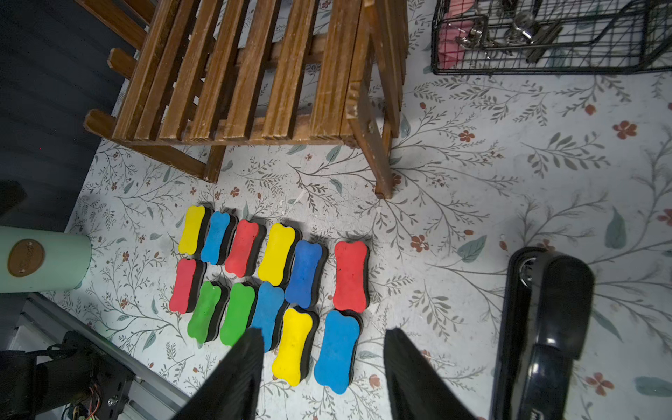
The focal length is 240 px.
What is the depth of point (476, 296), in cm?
23.6
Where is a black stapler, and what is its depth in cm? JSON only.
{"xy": [545, 327], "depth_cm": 16.8}
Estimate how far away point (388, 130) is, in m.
0.291
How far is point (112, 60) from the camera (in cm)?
26.5
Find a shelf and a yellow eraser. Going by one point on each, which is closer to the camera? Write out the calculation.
Shelf: pixel (254, 72), depth ≈ 20.3 cm
Yellow eraser: pixel (292, 347), depth ≈ 26.9 cm
Depths: 20.3 < 26.9
Answer: shelf
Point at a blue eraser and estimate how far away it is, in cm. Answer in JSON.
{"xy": [338, 351], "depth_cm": 25.2}
